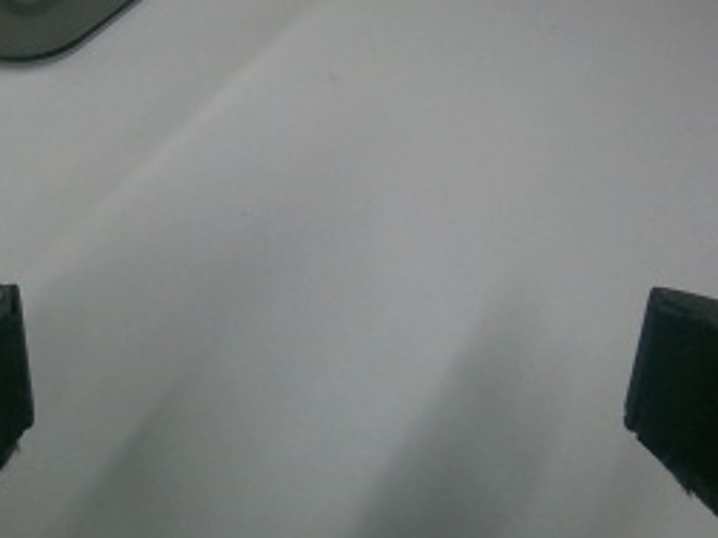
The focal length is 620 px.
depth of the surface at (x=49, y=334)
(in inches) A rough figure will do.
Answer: roughly 5 in
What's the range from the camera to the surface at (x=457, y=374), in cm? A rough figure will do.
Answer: roughly 13 cm
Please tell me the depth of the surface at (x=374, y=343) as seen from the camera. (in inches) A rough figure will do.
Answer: roughly 5 in
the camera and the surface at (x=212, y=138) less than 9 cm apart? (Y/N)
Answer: N
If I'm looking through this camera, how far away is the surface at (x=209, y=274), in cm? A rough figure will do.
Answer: roughly 14 cm
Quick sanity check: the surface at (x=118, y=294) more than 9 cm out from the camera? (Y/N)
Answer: Y
